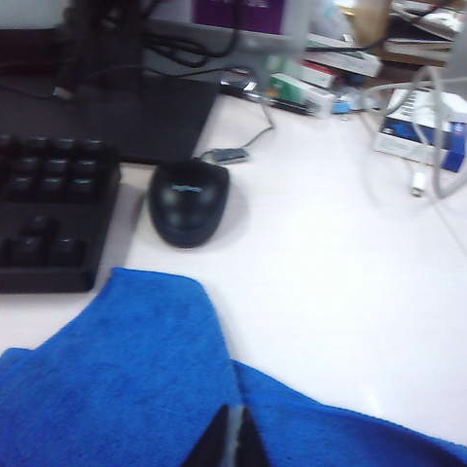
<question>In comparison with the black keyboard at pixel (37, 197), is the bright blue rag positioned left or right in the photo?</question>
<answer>Right.</answer>
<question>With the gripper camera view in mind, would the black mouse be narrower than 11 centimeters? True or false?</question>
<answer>True.</answer>
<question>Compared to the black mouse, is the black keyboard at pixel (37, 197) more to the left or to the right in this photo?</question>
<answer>Left.</answer>
